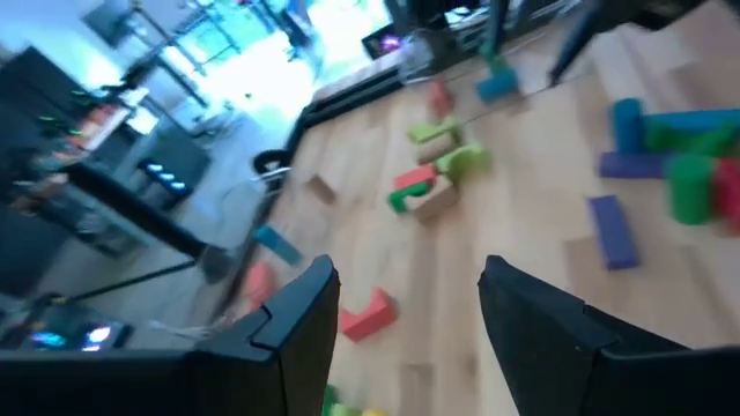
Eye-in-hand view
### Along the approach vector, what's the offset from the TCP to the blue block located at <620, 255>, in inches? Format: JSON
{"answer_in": 7.6}

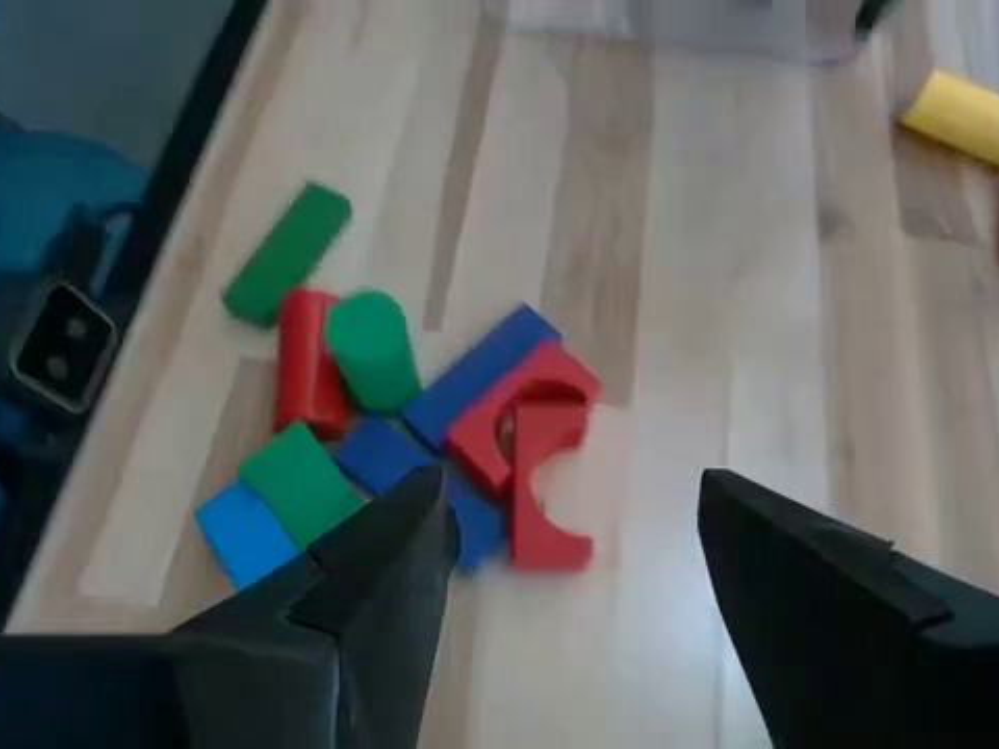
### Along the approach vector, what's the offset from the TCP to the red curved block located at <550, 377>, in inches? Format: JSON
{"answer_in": 6.3}

